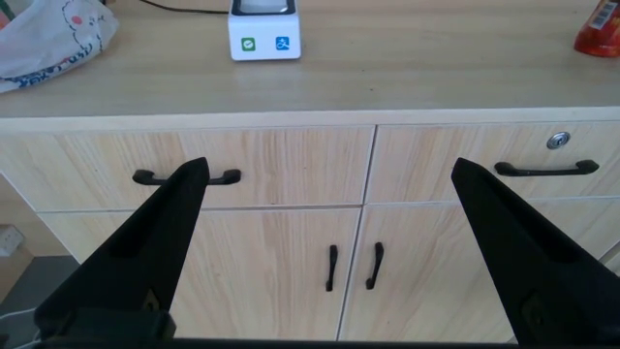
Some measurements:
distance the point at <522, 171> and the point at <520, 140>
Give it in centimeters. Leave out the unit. 4.2
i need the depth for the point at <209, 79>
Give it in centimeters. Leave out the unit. 39.1
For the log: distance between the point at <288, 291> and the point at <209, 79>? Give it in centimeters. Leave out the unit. 39.4
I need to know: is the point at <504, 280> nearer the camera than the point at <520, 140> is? yes
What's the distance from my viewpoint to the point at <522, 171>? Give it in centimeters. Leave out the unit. 39.0
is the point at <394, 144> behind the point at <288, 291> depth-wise no
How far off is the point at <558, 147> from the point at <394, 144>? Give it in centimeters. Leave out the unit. 20.7
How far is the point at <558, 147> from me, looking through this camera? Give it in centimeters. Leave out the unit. 38.7
